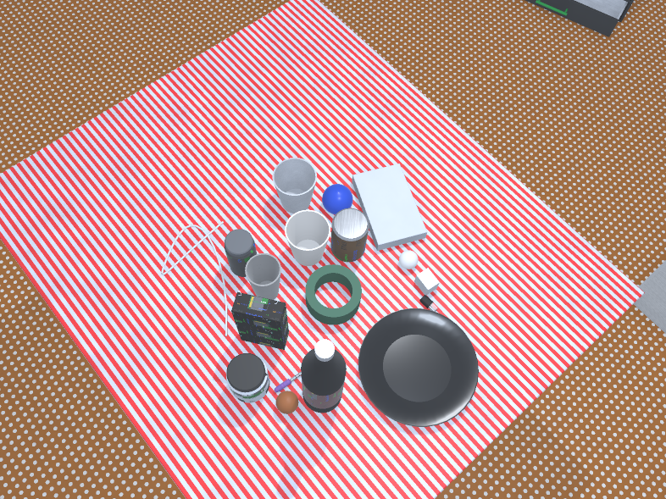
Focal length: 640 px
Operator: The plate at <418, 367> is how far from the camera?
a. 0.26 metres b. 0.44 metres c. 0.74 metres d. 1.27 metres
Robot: d. 1.27 metres
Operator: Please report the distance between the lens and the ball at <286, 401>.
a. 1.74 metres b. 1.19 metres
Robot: b. 1.19 metres
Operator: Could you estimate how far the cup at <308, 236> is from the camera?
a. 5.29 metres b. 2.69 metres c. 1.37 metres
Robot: c. 1.37 metres
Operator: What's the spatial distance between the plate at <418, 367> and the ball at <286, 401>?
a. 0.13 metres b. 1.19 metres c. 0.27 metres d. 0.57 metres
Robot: c. 0.27 metres
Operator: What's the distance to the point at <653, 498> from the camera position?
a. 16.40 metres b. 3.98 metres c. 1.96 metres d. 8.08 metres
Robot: c. 1.96 metres
